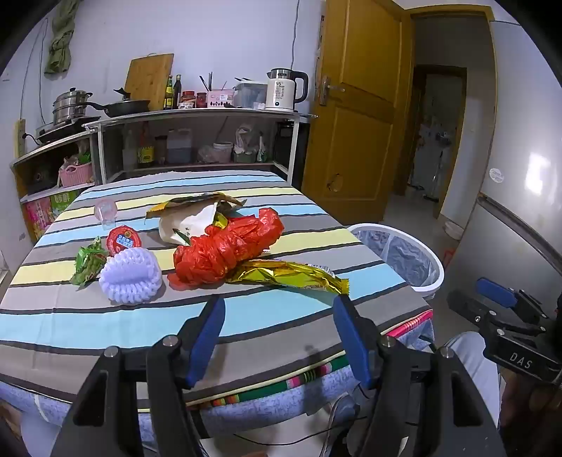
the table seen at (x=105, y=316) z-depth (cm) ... 15.0
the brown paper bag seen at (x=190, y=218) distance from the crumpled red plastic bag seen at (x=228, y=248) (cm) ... 8.8
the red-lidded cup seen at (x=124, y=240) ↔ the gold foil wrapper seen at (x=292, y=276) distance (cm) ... 20.3
